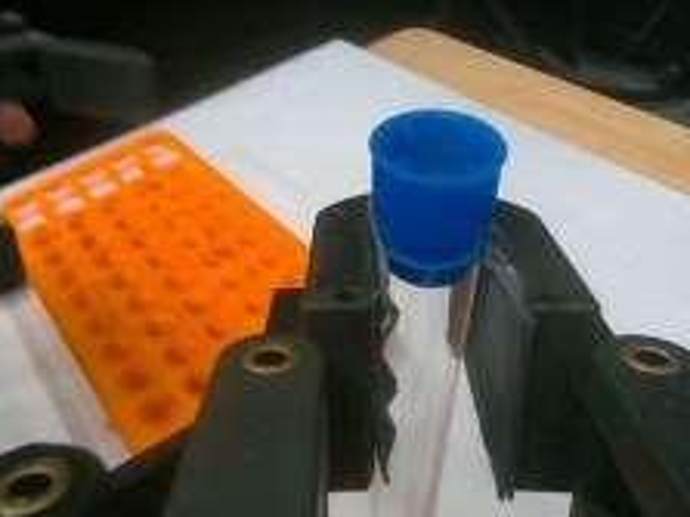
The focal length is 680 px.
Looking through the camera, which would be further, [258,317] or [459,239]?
[258,317]

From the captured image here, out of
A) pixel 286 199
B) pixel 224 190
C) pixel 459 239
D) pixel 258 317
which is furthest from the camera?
pixel 286 199

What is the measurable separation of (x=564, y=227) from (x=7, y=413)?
0.33 m

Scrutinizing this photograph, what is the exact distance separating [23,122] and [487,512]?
236 mm

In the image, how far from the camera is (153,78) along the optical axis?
232 mm

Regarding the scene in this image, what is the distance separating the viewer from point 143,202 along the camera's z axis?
16.01 inches

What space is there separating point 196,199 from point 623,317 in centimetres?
24.9

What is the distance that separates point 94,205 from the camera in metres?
0.41

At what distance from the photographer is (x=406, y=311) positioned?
7.8cm

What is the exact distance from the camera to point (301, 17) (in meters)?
1.27

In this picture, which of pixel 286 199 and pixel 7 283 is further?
pixel 286 199

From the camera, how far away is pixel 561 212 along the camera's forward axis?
41.9 centimetres

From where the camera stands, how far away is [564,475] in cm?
8.2

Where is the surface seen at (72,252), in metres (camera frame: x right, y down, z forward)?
(-0.153, -0.004, 0.380)

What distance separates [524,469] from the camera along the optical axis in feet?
0.27

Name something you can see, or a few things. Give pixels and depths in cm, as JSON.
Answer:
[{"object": "tube", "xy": [419, 438], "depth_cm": 9.1}, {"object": "blue cap", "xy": [437, 187], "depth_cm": 6.5}]

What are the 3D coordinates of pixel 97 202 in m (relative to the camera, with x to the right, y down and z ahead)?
(-0.152, -0.035, 0.413)

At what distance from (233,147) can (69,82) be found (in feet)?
0.98
